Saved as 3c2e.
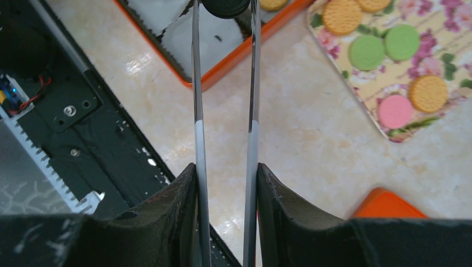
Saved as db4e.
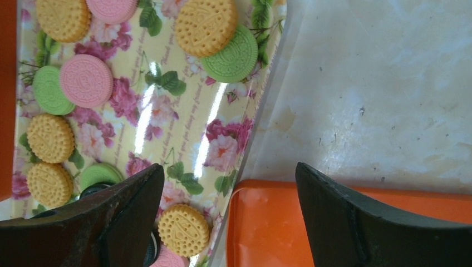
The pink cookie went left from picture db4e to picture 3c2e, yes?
no

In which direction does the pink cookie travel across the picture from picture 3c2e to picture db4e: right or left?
left

